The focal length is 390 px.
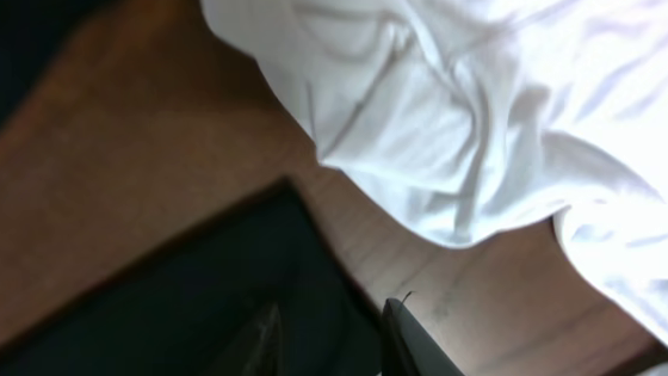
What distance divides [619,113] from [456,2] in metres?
0.09

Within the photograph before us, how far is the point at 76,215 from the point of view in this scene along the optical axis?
16.6 centimetres

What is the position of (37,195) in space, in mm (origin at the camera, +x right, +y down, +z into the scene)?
(-127, 3, 164)

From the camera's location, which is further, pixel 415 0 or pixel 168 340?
pixel 168 340

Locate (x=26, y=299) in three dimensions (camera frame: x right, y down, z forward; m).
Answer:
(-0.138, 0.050, 0.171)

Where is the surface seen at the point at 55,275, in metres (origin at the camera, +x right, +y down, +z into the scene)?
(-0.124, 0.039, 0.170)

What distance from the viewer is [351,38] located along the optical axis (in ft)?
0.48

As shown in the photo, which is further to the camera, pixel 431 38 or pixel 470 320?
pixel 470 320

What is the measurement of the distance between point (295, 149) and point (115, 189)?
0.08 metres

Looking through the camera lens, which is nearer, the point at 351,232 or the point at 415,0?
the point at 415,0

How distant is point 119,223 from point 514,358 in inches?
7.79

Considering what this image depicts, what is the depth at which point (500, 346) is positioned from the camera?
19.0cm

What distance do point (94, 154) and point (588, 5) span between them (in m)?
0.21

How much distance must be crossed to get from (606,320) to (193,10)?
239mm

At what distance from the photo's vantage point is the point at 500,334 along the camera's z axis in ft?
0.62

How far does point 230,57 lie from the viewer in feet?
0.52

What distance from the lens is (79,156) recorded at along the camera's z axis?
6.39 inches

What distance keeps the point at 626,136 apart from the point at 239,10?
170 millimetres

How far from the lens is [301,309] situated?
18.0 centimetres

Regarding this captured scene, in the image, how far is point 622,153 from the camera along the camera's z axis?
0.551ft

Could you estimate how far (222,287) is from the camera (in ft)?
0.58
